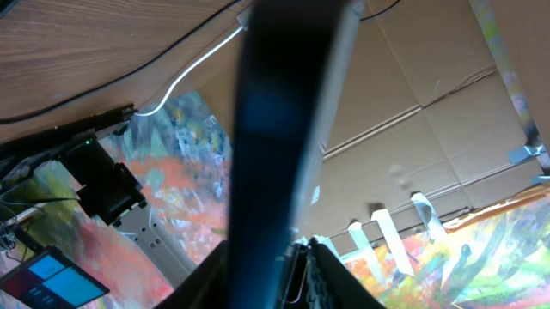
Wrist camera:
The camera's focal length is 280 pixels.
Point (x=77, y=18) has a depth from the camera of 21.9 cm.
Point (x=338, y=136) has a depth from the camera of 94.8 cm.
Point (x=194, y=164) has a depth from the camera of 111.8 cm.
Point (x=444, y=218) has a depth from the camera of 98.3 cm.
Point (x=405, y=263) has a depth from the camera of 108.8 cm.
